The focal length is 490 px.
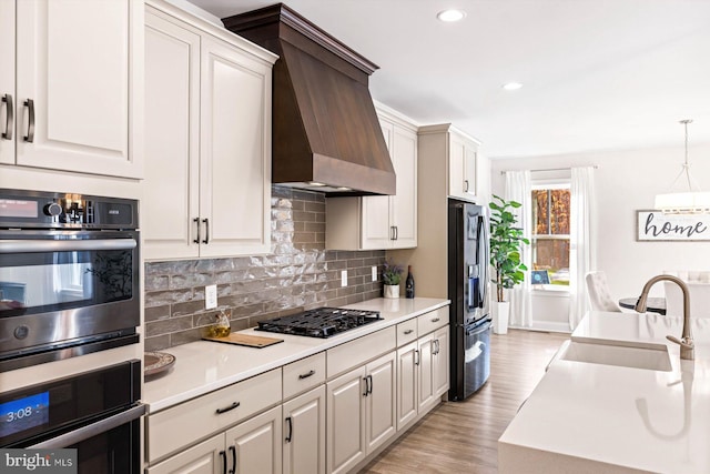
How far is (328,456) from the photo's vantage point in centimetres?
257

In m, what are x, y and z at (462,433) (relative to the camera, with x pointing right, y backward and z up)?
(0.78, -3.60, -1.44)

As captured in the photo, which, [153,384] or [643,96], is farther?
[643,96]

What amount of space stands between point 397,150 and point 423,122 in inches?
50.5

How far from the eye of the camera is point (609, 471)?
107 centimetres

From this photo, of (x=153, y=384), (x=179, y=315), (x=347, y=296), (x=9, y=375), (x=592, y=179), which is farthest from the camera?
(x=592, y=179)

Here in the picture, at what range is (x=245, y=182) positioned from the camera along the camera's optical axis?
2412 millimetres

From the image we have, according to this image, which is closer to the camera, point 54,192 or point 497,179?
point 54,192

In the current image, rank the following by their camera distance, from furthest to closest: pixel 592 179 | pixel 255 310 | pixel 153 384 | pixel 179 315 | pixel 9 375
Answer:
1. pixel 592 179
2. pixel 255 310
3. pixel 179 315
4. pixel 153 384
5. pixel 9 375

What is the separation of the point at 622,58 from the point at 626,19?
2.13ft

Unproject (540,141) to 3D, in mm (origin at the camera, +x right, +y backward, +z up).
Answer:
(2326, -6160, 1194)

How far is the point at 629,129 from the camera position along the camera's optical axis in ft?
17.7

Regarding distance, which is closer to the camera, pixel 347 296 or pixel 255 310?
pixel 255 310

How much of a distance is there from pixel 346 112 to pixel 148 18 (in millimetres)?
1286

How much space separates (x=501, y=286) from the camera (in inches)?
277

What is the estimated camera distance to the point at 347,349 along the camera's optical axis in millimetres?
2727

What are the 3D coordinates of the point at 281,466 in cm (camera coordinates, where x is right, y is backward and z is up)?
(-33, -220, -103)

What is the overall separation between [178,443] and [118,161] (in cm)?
97

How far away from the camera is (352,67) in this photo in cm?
313

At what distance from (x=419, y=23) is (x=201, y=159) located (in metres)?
1.44

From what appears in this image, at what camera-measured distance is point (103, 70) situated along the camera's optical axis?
1.45 metres

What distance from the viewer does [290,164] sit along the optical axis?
252cm

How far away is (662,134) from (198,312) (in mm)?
5583
